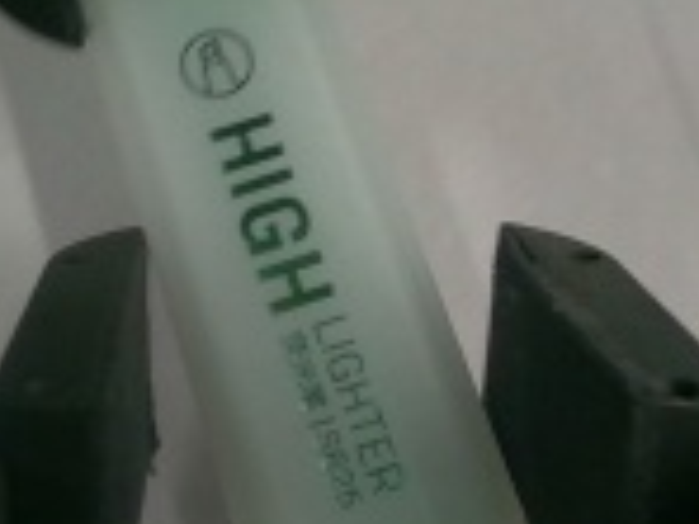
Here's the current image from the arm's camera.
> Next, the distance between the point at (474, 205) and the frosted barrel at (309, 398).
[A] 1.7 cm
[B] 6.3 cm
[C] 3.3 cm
[B]
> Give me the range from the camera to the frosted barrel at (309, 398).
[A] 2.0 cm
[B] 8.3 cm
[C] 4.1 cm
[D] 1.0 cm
[B]
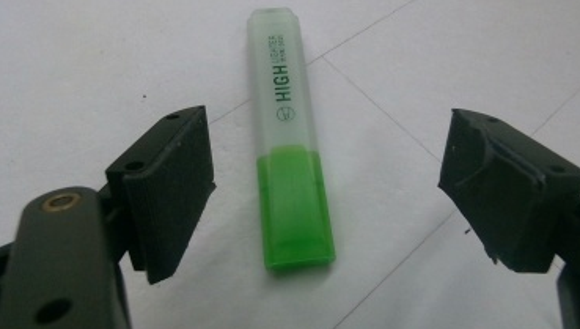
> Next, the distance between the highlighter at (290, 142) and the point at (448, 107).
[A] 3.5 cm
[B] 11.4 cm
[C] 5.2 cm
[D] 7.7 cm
[D]
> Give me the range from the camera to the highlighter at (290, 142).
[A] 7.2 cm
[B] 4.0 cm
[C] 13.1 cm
[C]
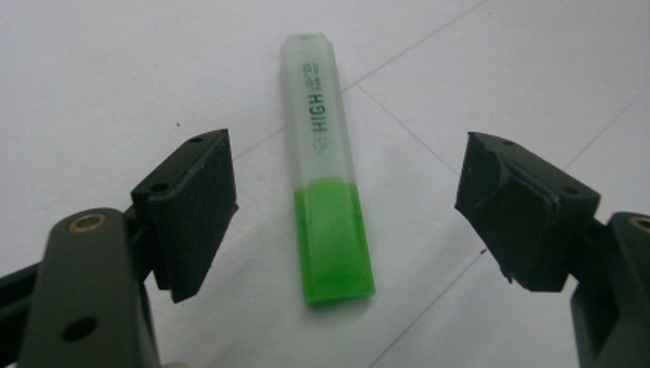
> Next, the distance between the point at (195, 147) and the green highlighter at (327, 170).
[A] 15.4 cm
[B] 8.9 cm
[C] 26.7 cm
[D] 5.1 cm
[D]
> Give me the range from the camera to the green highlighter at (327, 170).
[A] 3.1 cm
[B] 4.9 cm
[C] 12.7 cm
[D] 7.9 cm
[C]
